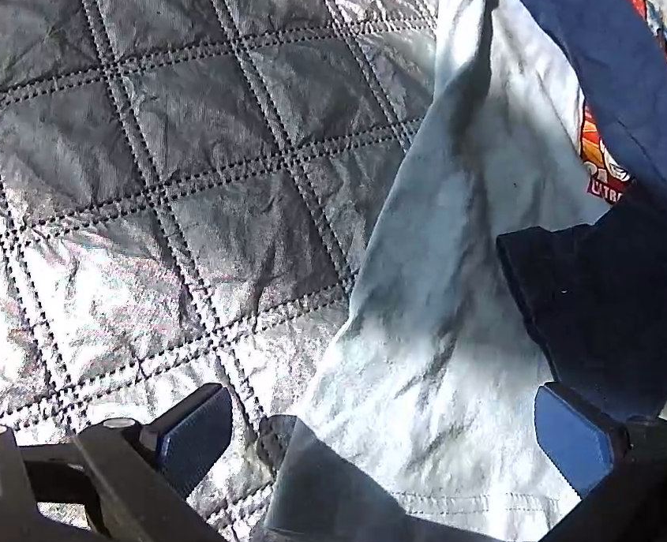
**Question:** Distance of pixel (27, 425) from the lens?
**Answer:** Around 150 millimetres

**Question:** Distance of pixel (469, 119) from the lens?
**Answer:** Around 248 millimetres

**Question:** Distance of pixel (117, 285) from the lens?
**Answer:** Around 172 millimetres

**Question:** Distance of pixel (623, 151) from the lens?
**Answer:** Around 285 millimetres

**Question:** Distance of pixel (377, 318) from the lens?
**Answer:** Around 204 millimetres

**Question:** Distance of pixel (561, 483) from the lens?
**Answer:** Around 216 millimetres

